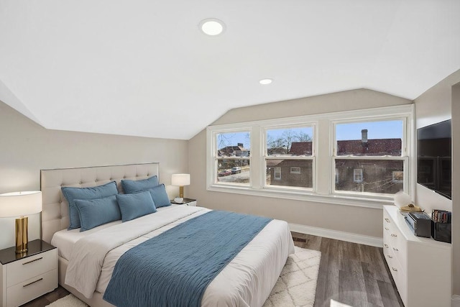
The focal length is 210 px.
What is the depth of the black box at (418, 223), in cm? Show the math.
Edges: (405, 220), (431, 220)
Physical span: about 23.7 cm
Span in pixels = 431 - 405 = 26 px
Distance from the camera = focal length * physical span / span in pixels = 210 * 23.7 / 26 = 191.4 cm
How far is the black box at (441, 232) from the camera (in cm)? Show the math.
Edges: (432, 220), (450, 243)
Physical span: about 24.8 cm
Span in pixels = sqrt((450 - 432)^2 + (243 - 220)^2) = 29 px
Distance from the camera = focal length * physical span / span in pixels = 210 * 24.8 / 29 = 179.6 cm
